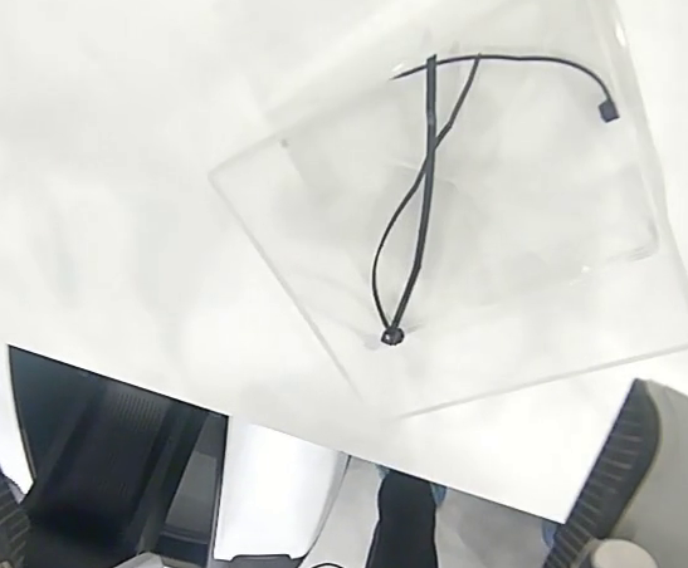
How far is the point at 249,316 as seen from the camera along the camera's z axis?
225mm

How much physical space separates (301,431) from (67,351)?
111mm

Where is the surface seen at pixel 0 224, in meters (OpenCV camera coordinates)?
(-0.128, -0.024, 0.223)

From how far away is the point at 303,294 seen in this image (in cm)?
21.4

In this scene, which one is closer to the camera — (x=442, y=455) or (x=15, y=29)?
(x=15, y=29)

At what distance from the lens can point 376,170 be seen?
18.6cm

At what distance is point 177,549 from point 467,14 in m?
1.006

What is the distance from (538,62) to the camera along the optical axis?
0.164 m

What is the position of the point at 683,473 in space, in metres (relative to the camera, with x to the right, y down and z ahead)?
(0.048, 0.026, 0.084)

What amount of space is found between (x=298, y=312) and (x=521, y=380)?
3.20 inches

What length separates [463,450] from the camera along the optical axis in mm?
241

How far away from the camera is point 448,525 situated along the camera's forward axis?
1199 mm

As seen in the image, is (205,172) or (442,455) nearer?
(205,172)

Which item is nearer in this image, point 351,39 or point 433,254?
point 351,39

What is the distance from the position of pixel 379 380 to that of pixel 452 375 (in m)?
0.026

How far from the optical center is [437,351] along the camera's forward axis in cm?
21.6

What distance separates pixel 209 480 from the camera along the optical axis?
798 mm
